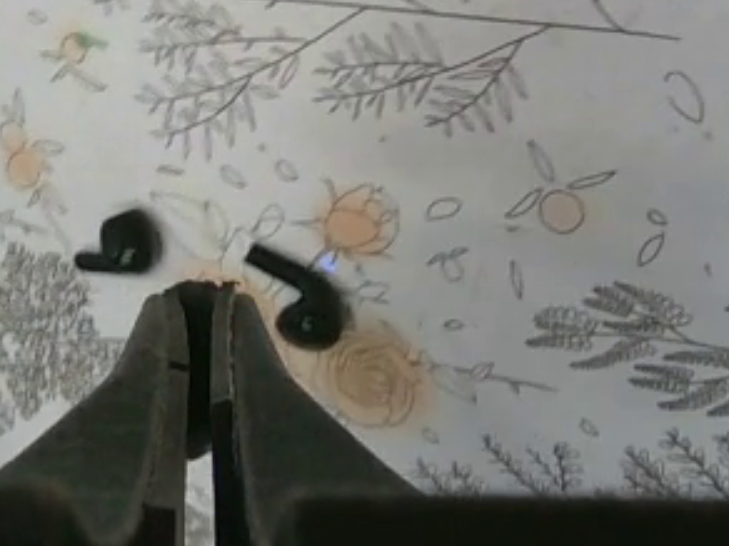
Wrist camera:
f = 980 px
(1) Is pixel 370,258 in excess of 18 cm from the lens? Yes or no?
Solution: yes
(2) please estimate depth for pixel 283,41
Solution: around 22.5 cm
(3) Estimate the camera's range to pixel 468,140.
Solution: around 21.6 cm
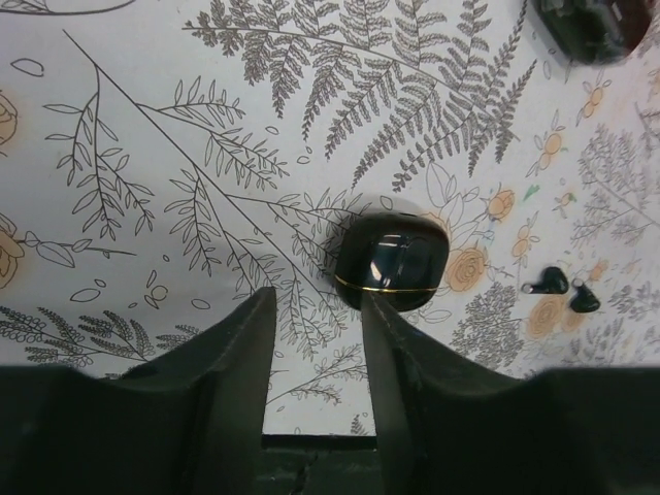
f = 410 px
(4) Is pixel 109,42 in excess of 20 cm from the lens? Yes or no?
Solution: no
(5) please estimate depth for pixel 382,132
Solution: around 16.6 cm
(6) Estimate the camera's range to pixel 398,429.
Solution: around 7.8 cm
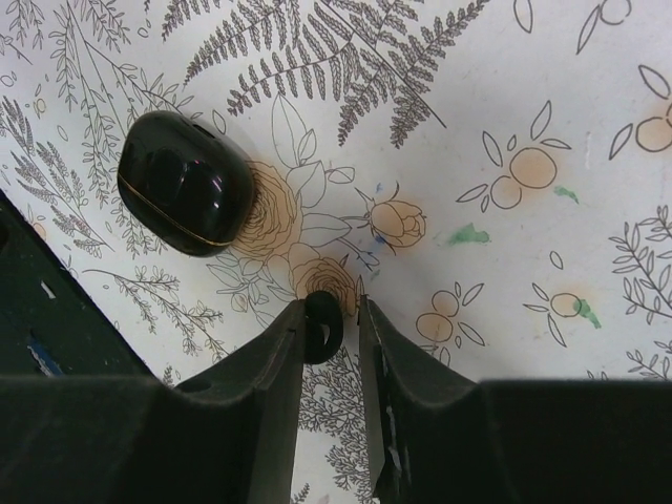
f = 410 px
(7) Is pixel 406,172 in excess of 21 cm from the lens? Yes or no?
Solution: no
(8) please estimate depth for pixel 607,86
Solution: around 10.6 cm
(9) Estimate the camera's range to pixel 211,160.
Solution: around 13.9 cm
